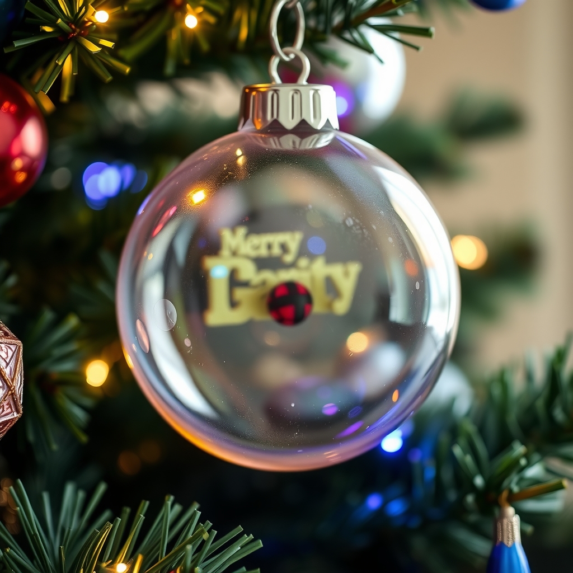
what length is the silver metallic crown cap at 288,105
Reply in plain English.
The real-world length of the silver metallic crown cap at 288,105 comes to approximately 2.2 cm.
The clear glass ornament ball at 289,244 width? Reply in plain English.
Measured across, the clear glass ornament ball at 289,244 comes to 8.1 cm.
